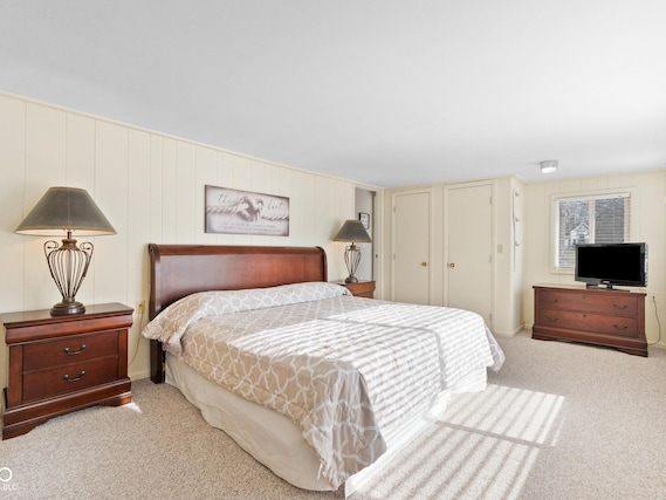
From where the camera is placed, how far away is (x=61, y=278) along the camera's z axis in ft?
8.96

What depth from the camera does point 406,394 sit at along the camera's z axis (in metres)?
1.99

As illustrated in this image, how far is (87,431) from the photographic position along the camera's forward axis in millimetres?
2274

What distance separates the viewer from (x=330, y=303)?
11.5 ft

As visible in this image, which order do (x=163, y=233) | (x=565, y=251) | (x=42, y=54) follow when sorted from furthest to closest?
(x=565, y=251) → (x=163, y=233) → (x=42, y=54)

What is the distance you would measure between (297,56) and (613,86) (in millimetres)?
1888

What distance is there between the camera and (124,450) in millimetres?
2075

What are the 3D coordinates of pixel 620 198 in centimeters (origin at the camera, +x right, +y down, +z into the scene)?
(366, -66, 455)

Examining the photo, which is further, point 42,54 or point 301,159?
point 301,159

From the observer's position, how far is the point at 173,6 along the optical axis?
60.7 inches

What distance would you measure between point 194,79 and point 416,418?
2.41 meters

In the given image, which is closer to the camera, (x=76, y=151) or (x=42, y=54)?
(x=42, y=54)

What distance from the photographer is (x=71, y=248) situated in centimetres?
248

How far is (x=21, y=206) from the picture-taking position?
2.57 meters

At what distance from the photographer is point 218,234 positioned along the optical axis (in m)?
3.70

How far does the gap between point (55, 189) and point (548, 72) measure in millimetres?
3128

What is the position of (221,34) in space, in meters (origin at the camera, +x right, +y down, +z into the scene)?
(-0.53, -1.02, 1.73)

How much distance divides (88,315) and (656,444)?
3.63 m

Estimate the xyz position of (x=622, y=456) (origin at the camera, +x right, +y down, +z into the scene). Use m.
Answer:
(1.60, 1.14, 1.99)

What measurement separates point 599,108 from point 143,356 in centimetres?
405

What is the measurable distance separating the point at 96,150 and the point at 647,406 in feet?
15.0

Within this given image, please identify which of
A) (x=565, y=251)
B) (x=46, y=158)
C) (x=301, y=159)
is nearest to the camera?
(x=46, y=158)

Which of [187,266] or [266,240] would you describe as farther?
[266,240]
